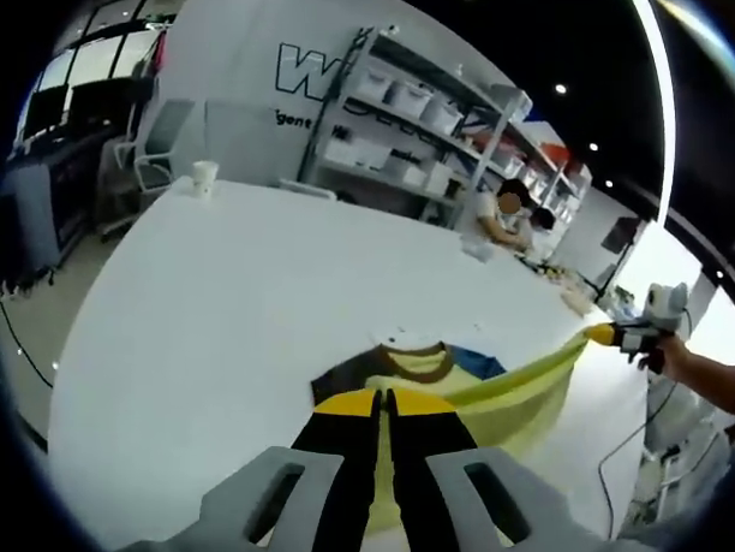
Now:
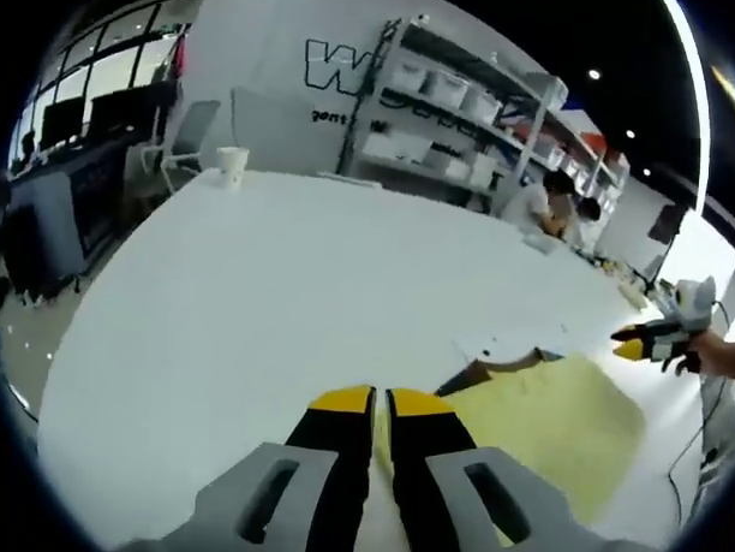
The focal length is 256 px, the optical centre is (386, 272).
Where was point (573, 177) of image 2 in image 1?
[530, 186]
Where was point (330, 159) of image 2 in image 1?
[293, 162]
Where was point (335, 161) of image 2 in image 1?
[297, 165]
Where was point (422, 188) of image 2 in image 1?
[379, 193]
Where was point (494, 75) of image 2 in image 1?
[457, 86]
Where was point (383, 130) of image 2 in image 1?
[345, 136]
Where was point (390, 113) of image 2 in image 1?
[354, 119]
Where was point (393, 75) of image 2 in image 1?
[358, 83]
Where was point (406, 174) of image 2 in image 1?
[365, 180]
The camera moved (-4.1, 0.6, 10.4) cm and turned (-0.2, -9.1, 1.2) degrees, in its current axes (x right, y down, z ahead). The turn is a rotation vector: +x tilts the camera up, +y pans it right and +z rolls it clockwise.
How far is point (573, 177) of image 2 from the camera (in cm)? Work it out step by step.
Same point in image 1: (530, 186)
Lens distortion: too large to triangulate
Depth by eye ~ 240.9 cm
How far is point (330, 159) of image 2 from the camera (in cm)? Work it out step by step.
Same point in image 1: (293, 162)
Lens distortion: too large to triangulate
Depth by eye ~ 211.1 cm
